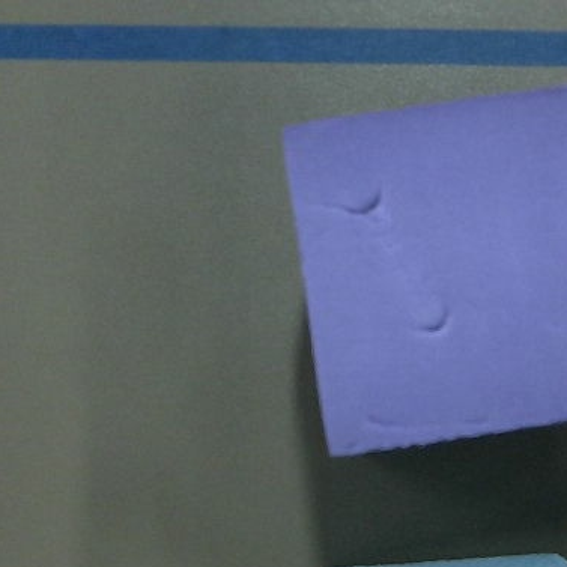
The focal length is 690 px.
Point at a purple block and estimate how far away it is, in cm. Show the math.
Pixel: (479, 277)
Edges: (456, 103), (504, 431)
Apparent size = √((504 − 456)² + (431 − 103)²) = 331 px
Real size ≈ 5.9 cm
Depth = focal length × real size / apparent size = 690 × 5.9 / 331 = 12.3 cm
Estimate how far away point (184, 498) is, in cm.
17.7
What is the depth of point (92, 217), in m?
0.186
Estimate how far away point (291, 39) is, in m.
0.191
